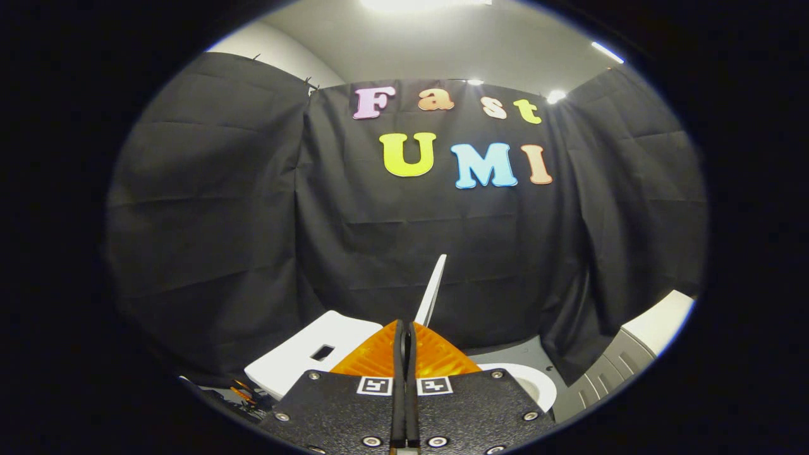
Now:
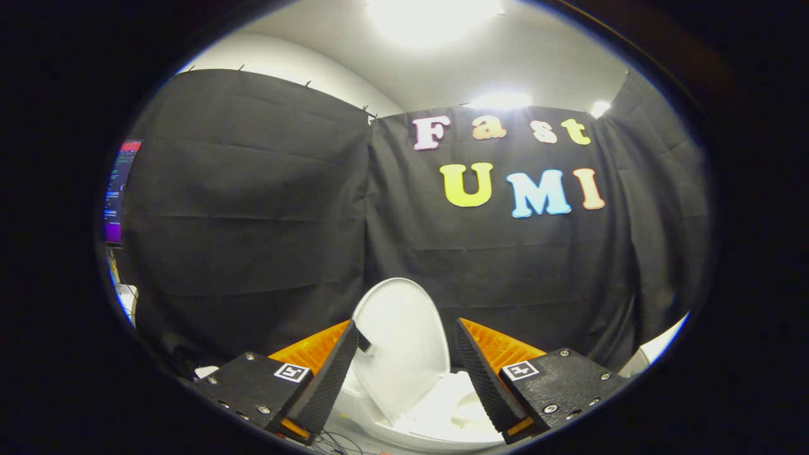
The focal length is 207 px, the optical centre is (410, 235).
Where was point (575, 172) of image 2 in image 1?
[523, 147]
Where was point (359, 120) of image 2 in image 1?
[299, 91]
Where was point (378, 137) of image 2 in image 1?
[316, 107]
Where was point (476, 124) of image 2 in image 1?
[423, 95]
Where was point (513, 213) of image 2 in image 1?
[457, 184]
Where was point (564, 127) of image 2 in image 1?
[516, 106]
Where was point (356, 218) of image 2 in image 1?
[284, 192]
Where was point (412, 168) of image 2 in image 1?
[349, 137]
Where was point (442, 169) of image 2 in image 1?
[382, 138]
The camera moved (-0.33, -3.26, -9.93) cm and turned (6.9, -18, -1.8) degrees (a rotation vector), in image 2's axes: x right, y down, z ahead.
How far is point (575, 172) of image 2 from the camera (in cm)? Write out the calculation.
Same point in image 1: (523, 147)
Lens distortion: too large to triangulate
Depth by eye ≈ 95.9 cm
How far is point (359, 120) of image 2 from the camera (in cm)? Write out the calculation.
Same point in image 1: (299, 91)
Lens distortion: too large to triangulate
Depth by eye ≈ 137.9 cm
